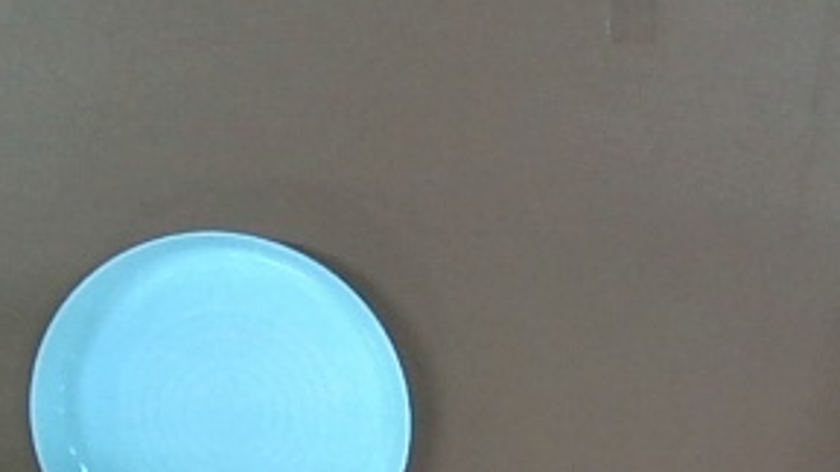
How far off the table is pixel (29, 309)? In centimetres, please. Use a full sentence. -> Relative to the table, the height of pixel (29, 309) is 0.0 cm.
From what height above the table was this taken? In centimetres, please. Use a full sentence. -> The camera is 56.3 cm above the table.
